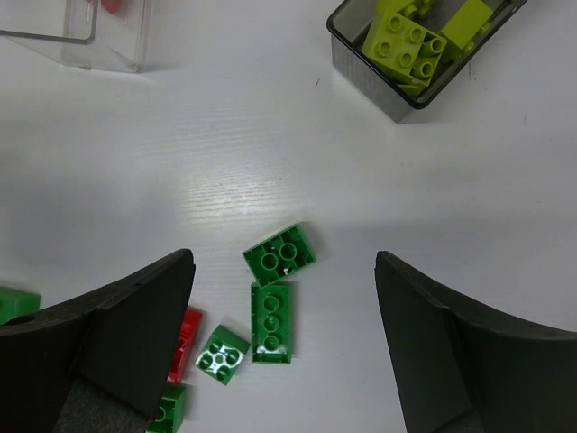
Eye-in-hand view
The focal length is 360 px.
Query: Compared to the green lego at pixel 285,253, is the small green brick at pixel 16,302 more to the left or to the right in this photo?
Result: left
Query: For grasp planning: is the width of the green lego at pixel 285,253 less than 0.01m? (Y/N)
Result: N
